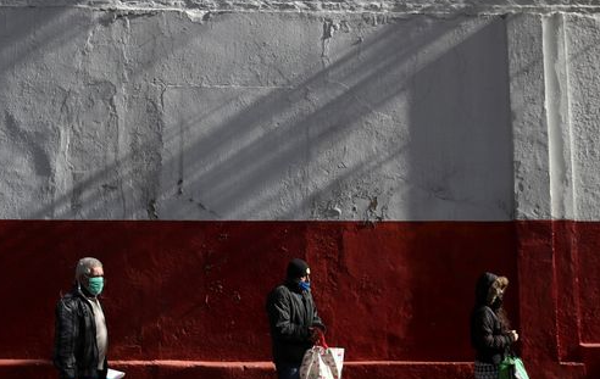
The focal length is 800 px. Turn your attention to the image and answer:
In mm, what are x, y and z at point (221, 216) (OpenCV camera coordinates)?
(-728, 248, 7402)

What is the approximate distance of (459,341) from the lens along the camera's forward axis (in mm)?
7480

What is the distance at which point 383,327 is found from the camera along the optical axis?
7.45m

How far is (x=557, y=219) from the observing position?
25.2 feet

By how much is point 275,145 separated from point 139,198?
1.35m

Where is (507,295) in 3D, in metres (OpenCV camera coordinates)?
(1.92, 0.99, 7.58)

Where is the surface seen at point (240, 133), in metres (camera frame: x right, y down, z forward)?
(-0.55, -0.52, 7.52)

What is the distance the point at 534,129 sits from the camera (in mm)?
7771

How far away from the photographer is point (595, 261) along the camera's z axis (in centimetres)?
774

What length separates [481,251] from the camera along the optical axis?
7590mm

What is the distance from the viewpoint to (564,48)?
26.1ft

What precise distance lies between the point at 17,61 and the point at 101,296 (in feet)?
7.68

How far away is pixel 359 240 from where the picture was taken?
296 inches

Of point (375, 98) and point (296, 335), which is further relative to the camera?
point (375, 98)

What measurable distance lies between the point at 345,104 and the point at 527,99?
5.63ft

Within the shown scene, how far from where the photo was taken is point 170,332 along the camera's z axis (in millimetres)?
7222

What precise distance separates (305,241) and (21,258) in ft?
8.57

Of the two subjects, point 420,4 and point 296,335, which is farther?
point 420,4

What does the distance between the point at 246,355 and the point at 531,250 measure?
9.15ft

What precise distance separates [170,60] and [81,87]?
0.87 m
